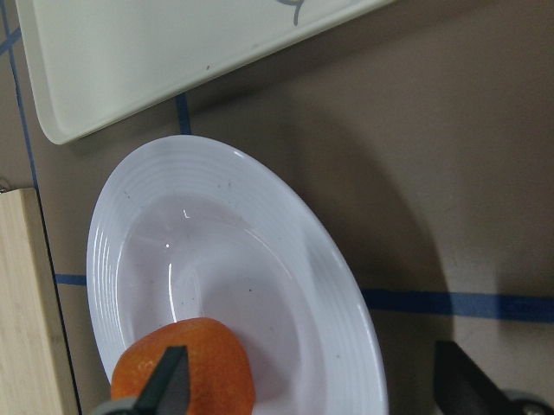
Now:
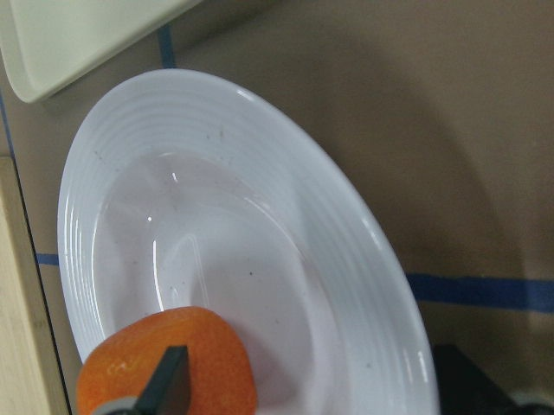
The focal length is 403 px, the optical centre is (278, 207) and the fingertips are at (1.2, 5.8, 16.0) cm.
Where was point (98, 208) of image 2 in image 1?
[123, 237]
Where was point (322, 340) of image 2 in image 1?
[306, 342]
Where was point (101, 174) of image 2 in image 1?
[128, 209]
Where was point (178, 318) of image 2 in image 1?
[192, 326]
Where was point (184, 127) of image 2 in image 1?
[199, 178]
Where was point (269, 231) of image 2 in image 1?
[265, 256]
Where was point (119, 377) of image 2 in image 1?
[148, 371]
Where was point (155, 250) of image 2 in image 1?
[170, 271]
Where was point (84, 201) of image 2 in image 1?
[112, 230]
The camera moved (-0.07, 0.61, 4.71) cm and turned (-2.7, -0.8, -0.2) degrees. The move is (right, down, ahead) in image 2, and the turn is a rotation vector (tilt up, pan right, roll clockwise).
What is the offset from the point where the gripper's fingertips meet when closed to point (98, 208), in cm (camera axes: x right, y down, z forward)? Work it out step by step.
In image 1: (123, 237)
Lens distortion: small
With the camera's turn undone = (123, 237) rotated by (2.7, 0.8, 0.2) degrees = (130, 217)
Parallax in x = 130 − 98 = 32 px
Pixels from centre = 130 − 278 = -148 px
Depth = (focal length × move right − pixels from centre × move ahead) ÷ parallax = (403 × (-0.07) − (-148) × 4.71) ÷ 32 = (-28.21 − (-697.08)) ÷ 32 = 668.87 ÷ 32 = 20.9 cm
Right of the camera = (x − centre x) × depth ÷ focal length = (98 − 278) × 20.9 ÷ 403 = -9.3 cm
Down from the camera = (y − centre y) × depth ÷ focal length = (208 − 207) × 20.9 ÷ 403 = 0.1 cm
From the fingertips = (right, down, depth) − fingertips = (-9.3, 0.1, 20.9) − (1.2, 5.8, 16.0) = (-10.5, -5.7, 4.9) cm
Is that point where the fingertips would close? no
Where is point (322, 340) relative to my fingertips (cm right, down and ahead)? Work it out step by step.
In image 1: (306, 342)
Lens distortion: small
With the camera's turn undone = (306, 342) rotated by (2.7, 0.8, 0.2) degrees = (311, 321)
Parallax in y = 321 − 340 = -19 px
Pixels from centre = 321 − 207 = 114 px
Depth = (focal length × move down − pixels from centre × move ahead) ÷ parallax = (403 × 0.61 − 114 × 4.71) ÷ (-19) = (245.83 − 536.94) ÷ (-19) = -291.11 ÷ (-19) = 15.3 cm
Right of the camera = (x − centre x) × depth ÷ focal length = (322 − 278) × 15.3 ÷ 403 = 1.7 cm
Down from the camera = (y − centre y) × depth ÷ focal length = (340 − 207) × 15.3 ÷ 403 = 5.0 cm
From the fingertips = (right, down, depth) − fingertips = (1.7, 5.0, 15.3) − (1.2, 5.8, 16.0) = (0.5, -0.8, -0.7) cm
Is that point where the fingertips would close? yes
